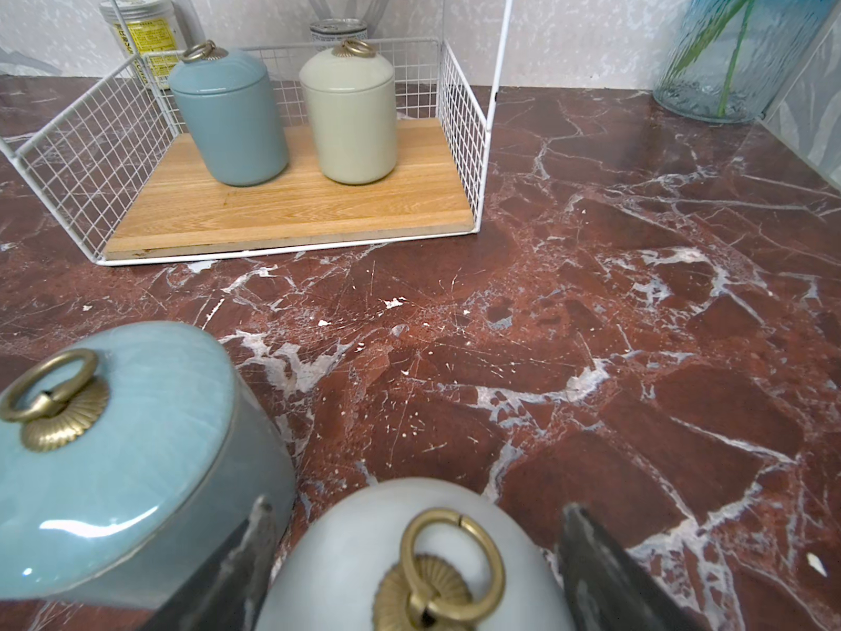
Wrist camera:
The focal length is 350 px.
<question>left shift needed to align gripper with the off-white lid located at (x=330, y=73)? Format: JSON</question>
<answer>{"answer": true}</answer>
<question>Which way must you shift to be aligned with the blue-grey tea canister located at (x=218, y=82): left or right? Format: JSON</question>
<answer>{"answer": "left"}</answer>
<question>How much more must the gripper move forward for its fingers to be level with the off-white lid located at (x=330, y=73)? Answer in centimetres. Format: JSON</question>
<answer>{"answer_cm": 24}</answer>
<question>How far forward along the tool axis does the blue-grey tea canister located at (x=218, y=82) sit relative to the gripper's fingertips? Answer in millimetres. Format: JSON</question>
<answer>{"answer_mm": 245}</answer>
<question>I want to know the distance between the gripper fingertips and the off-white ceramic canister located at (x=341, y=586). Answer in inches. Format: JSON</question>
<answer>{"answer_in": 1}</answer>
